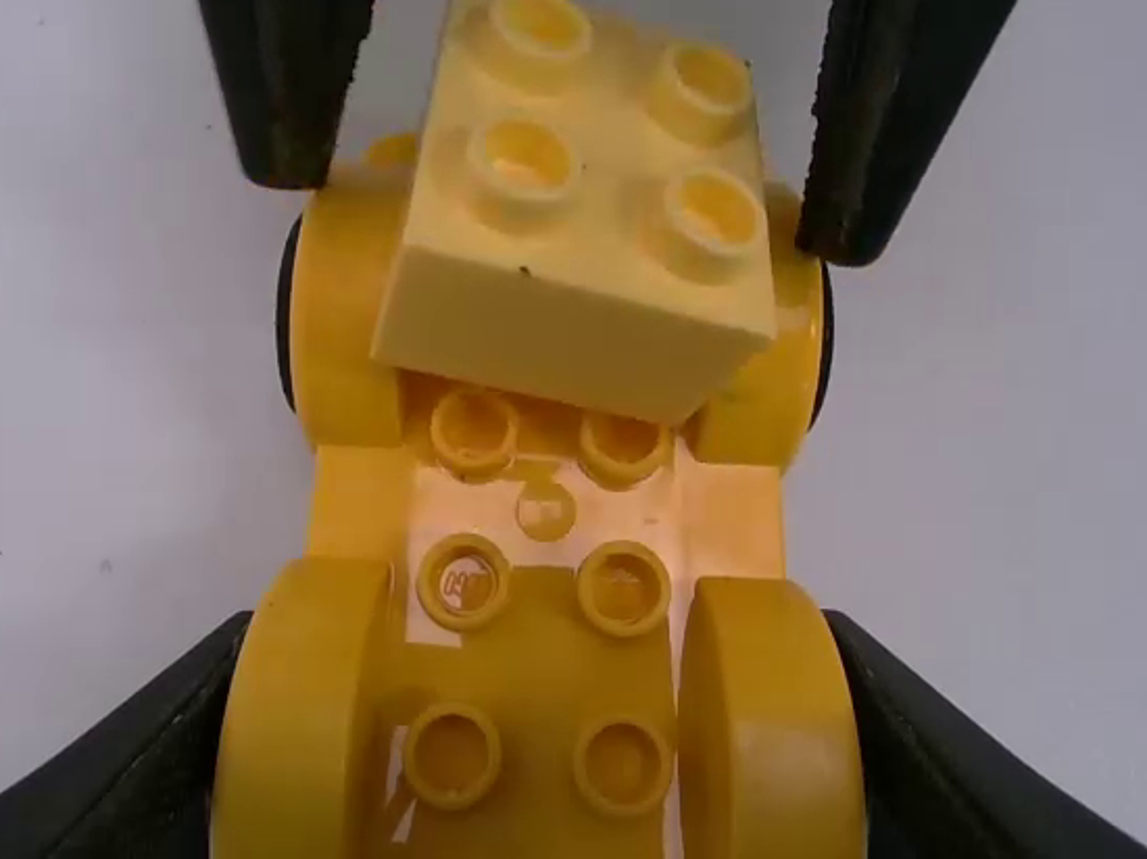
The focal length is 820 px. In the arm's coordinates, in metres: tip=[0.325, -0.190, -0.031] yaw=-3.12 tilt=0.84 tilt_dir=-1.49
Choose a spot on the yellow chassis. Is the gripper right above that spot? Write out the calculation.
Yellow chassis: pixel (545, 509)
Spot straight below the gripper: (528, 663)
Error right in the picture ≈ 0.003 m
Error up in the picture ≈ 0.015 m
Picture right, in the arm's axes = (cos(yaw), sin(yaw)) = (cos(-3.12), sin(-3.12)) = (-1.000, -0.022)
Picture up, in the arm's axes = (-sin(yaw), cos(yaw)) = (0.022, -1.000)
Move = error right · picture right + error up · picture up = 0.003 · (-1.000, -0.022) + 0.015 · (0.022, -1.000) = (-0.003, -0.015) m
Target = tip + move = (0.325, -0.190) + (-0.003, -0.015) = (0.322, -0.205) m
Length of the move = √((-0.003)² + (-0.015)²) = 0.015 m
Lined up (within 0.02 m)? 0.015 < 0.02, so yes
